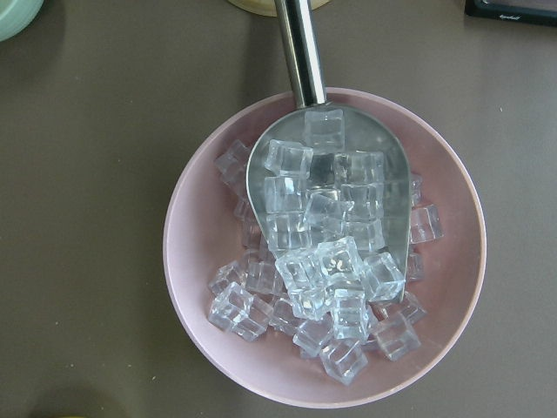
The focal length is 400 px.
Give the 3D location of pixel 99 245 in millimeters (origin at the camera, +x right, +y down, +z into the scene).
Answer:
(-157, 33, 351)

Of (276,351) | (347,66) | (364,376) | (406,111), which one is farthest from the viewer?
(347,66)

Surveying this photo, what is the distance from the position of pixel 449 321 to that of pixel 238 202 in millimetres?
175

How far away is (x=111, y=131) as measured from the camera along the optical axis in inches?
13.65

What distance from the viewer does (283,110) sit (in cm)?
25.3

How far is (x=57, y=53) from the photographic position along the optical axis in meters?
0.344

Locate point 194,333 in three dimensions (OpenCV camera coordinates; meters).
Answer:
(-0.054, 0.079, 0.255)

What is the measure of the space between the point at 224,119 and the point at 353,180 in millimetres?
143

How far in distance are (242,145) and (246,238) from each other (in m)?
0.086

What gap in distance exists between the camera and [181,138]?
0.346m

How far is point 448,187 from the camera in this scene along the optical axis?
0.266 meters

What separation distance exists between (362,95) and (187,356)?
0.862 ft

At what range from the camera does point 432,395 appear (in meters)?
0.353

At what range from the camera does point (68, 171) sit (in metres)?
0.348

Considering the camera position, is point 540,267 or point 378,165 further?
point 540,267

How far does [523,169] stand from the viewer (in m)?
0.343

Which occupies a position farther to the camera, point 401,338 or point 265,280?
point 265,280

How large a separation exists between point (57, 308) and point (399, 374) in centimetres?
28.8

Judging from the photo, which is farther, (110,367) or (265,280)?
(110,367)

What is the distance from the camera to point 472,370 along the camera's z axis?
35.1 centimetres

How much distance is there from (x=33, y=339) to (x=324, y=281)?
27.3 centimetres

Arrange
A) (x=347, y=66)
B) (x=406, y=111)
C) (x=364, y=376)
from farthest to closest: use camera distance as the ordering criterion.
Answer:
(x=347, y=66)
(x=364, y=376)
(x=406, y=111)

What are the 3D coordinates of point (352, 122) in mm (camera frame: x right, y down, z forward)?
(44, -52, 244)
